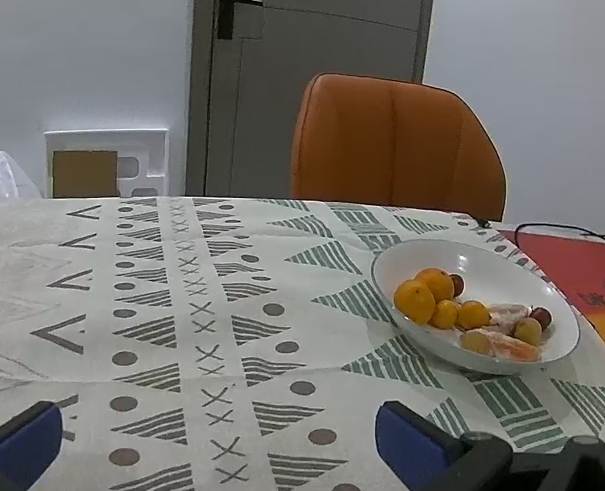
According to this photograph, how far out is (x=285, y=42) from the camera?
1.724 metres

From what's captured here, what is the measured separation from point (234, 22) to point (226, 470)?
1680 millimetres

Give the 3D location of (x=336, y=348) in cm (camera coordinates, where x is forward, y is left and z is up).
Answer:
(39.4, -2.8, -8.2)

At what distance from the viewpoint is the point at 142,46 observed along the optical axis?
1.605 m

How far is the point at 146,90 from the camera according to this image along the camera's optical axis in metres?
1.678

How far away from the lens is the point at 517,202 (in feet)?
4.550

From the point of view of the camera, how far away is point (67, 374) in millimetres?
315

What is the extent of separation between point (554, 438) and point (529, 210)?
1.130 metres

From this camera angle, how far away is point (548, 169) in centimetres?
124.1

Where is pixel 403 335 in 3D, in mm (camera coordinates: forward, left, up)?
(423, -90, -77)

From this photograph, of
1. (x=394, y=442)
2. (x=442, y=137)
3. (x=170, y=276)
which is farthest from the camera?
(x=442, y=137)

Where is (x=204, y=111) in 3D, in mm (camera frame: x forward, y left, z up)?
(1761, 349, 499)

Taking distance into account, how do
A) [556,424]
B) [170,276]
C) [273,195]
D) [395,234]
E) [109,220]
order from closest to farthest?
[556,424], [170,276], [109,220], [395,234], [273,195]

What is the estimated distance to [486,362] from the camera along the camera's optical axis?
357 millimetres

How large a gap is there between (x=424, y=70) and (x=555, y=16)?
30.63 inches

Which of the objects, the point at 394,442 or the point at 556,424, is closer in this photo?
the point at 394,442

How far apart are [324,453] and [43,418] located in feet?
0.715

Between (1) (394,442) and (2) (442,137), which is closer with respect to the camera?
(1) (394,442)

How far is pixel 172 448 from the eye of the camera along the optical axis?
10.90 inches

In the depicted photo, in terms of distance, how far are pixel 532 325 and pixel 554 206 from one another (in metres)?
0.958

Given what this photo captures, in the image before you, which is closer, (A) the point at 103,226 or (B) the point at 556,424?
(B) the point at 556,424

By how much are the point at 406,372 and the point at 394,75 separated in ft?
5.602

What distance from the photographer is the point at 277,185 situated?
6.375ft
